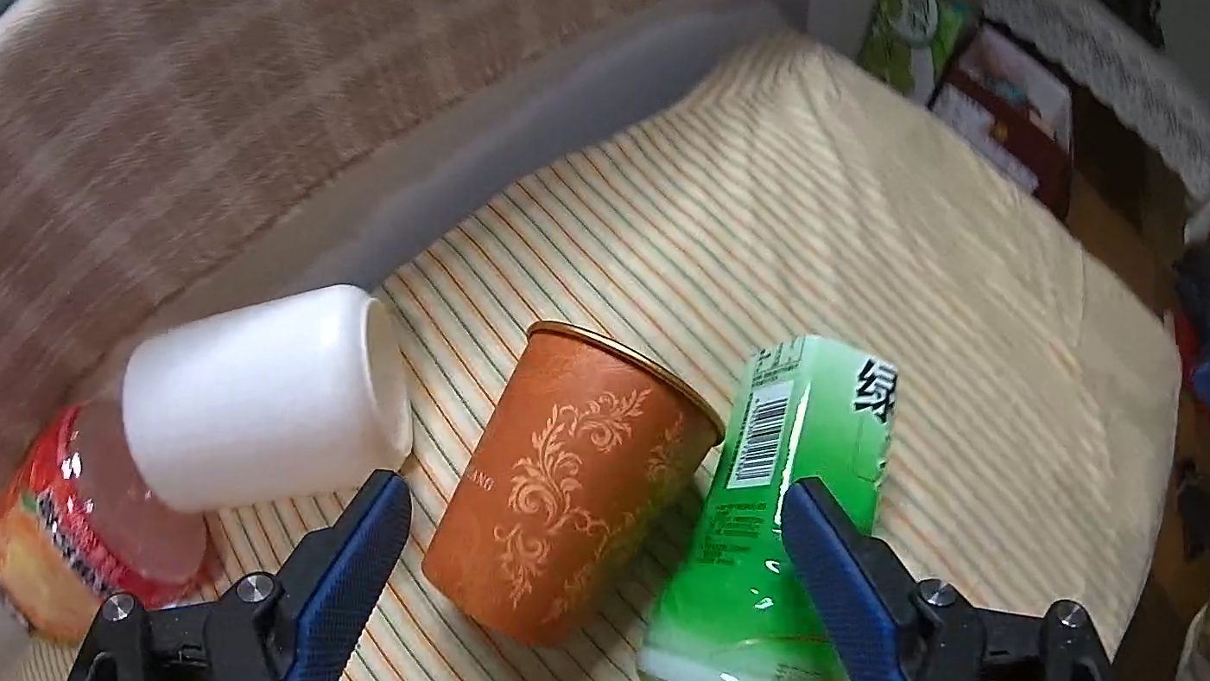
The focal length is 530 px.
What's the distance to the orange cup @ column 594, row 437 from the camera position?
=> ~13.5 cm.
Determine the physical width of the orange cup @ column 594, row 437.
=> ~5.3 cm.
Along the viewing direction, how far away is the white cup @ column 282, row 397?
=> ~13.9 cm.
